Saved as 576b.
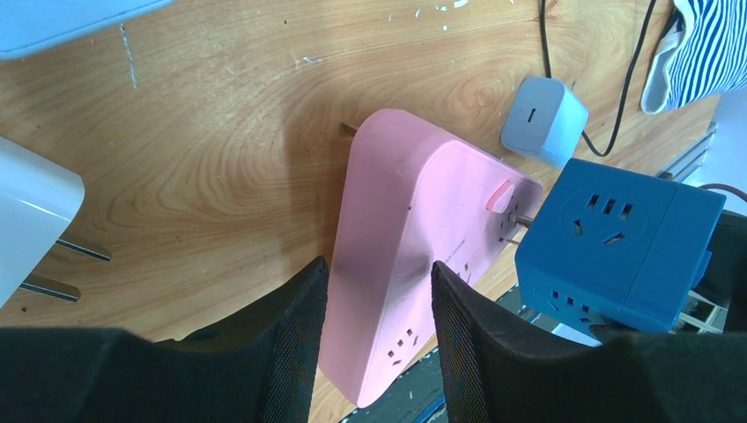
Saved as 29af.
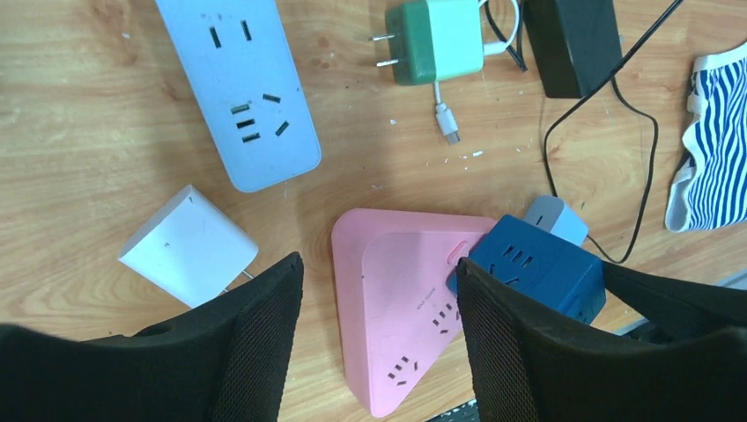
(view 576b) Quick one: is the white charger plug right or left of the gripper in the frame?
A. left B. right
B. right

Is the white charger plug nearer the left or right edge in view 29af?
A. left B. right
A. left

